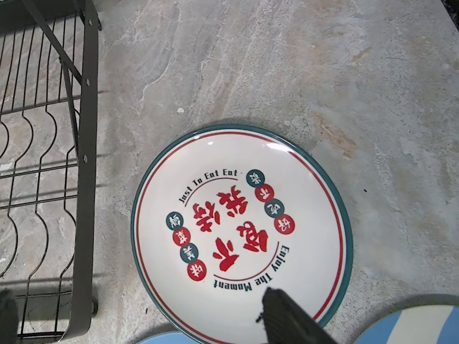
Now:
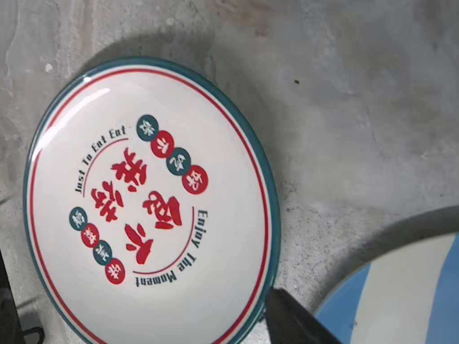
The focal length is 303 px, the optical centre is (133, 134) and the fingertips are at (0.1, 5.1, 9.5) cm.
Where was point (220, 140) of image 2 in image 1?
[312, 205]
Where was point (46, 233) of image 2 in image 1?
[144, 222]
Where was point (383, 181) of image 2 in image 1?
[410, 267]
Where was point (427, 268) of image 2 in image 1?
[434, 325]
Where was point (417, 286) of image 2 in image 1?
[426, 335]
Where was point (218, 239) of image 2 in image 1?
[294, 270]
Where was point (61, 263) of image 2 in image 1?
[149, 250]
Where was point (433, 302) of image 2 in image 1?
out of view
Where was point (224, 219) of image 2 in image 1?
[303, 257]
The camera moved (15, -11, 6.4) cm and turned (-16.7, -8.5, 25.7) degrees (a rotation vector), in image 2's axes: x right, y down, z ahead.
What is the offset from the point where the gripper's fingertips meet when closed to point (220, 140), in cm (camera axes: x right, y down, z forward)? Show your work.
In image 1: (312, 205)
Lens distortion: small
With the camera's turn undone = (312, 205) rotated by (16.7, 8.5, -25.7) degrees = (376, 15)
Parallax in x = 376 − 220 = 156 px
Pixels from centre = 376 − 133 = 243 px
Depth = (focal length × move right − pixels from centre × move ahead) ÷ parallax = (303 × 15 − 243 × 6.4) ÷ 156 = (4545 − 1555.2) ÷ 156 = 2989.8 ÷ 156 = 19.2 cm
Right of the camera = (x − centre x) × depth ÷ focal length = (220 − 133) × 19.2 ÷ 303 = 5.5 cm
Down from the camera = (y − centre y) × depth ÷ focal length = (140 − 134) × 19.2 ÷ 303 = 0.4 cm
From the fingertips = (right, down, depth) − fingertips = (5.5, 0.4, 19.2) − (0.1, 5.1, 9.5) = (5.4, -4.7, 9.7) cm
If I closed now, would that point be between the fingertips? no
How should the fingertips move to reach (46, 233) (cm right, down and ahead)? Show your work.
In image 1: (144, 222)
Lens distortion: small
With the camera's turn undone = (144, 222) rotated by (16.7, 8.5, -25.7) degrees = (205, 112)
Parallax in x = 205 − 46 = 159 px
Pixels from centre = 205 − 133 = 72 px
Depth = (focal length × move right − pixels from centre × move ahead) ÷ parallax = (303 × 15 − 72 × 6.4) ÷ 159 = (4545 − 460.8) ÷ 159 = 4084.2 ÷ 159 = 25.7 cm
Right of the camera ≈ -7.4 cm
Down from the camera ≈ 7.8 cm
From the fingertips = (right, down, depth) − fingertips = (-7.4, 7.8, 25.7) − (0.1, 5.1, 9.5) = (-7.5, 2.7, 16.2) cm
If I closed now, would that point be between the fingertips? no
